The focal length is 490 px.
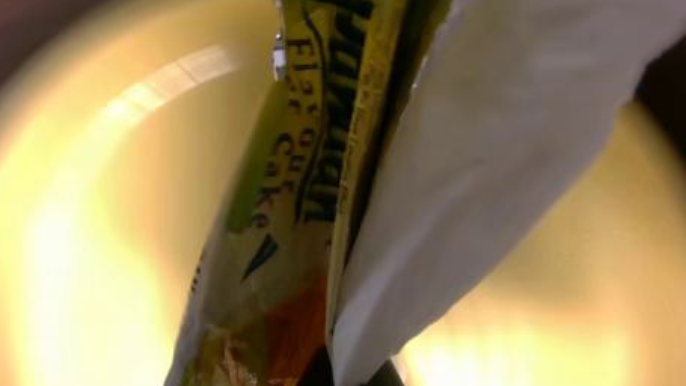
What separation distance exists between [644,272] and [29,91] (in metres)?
0.17

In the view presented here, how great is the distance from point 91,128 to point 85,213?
0.076 feet

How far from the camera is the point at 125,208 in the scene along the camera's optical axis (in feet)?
0.44

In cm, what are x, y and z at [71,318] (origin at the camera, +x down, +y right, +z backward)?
(3.5, -7.5, -13.4)

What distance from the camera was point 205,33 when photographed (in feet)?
0.40

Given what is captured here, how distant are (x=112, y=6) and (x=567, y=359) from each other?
0.15 meters

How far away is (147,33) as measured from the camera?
0.12 m

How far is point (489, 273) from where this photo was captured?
123 millimetres

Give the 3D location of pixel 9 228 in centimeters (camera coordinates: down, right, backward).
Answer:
(0.9, -8.5, -12.5)

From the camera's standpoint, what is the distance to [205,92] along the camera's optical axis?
12.9 cm

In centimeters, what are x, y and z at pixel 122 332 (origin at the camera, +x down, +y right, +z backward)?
(3.9, -6.1, -13.4)

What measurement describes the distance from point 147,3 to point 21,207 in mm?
63

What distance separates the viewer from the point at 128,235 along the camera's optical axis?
13.4 centimetres

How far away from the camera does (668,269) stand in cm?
11.1

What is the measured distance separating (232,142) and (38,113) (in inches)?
1.84

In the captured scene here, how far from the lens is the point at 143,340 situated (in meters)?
0.13

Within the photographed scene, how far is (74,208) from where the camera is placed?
13.1 cm
